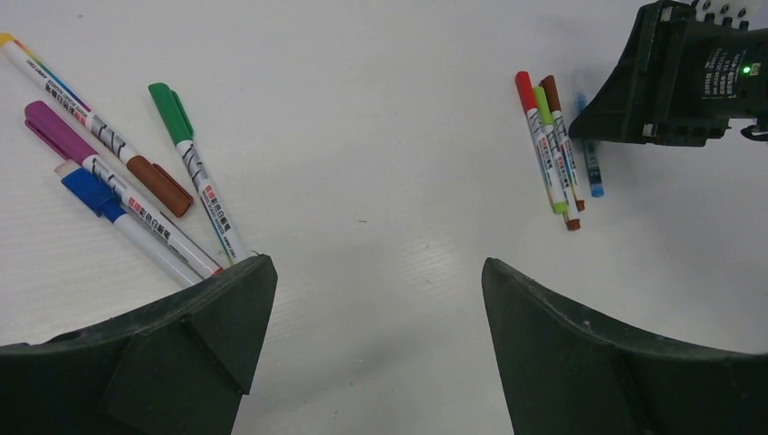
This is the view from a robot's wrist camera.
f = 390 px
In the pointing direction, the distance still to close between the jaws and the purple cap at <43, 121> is 89 mm.
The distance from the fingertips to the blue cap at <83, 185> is 170 mm.
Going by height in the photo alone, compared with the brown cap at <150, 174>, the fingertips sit lower.
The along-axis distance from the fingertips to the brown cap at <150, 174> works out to 76 mm.
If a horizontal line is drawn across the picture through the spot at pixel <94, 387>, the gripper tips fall above it.
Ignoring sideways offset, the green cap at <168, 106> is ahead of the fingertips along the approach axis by 119 mm.
